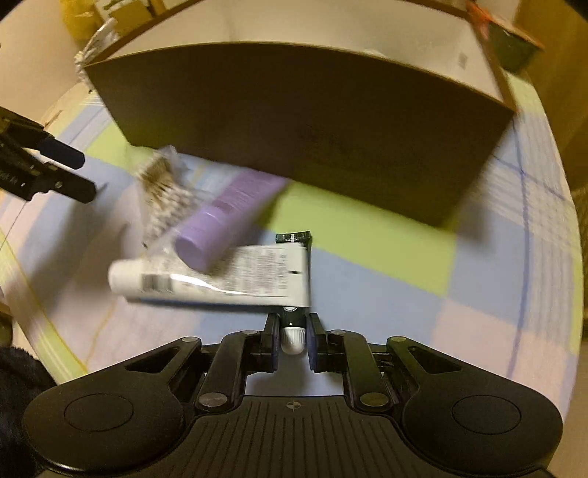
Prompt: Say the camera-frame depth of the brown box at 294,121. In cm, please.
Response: 16.5 centimeters.

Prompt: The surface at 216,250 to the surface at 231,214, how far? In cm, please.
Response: 2.7 centimeters.

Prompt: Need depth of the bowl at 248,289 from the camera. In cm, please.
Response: No bowl in view, so I can't say.

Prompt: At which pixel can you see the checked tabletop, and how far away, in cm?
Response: 478,294, 17.5 centimeters

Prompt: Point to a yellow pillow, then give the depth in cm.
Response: I can't find the yellow pillow in this picture.

